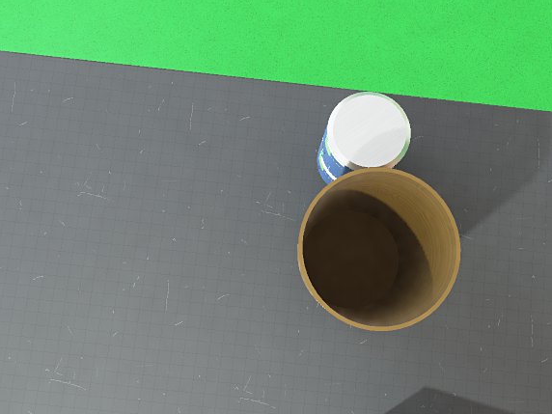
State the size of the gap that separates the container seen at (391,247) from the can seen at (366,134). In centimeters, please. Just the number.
0.7
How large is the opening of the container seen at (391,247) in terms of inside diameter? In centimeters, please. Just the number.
10.6
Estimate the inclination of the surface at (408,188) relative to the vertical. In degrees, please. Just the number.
2
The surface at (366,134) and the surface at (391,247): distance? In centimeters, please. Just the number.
14.8
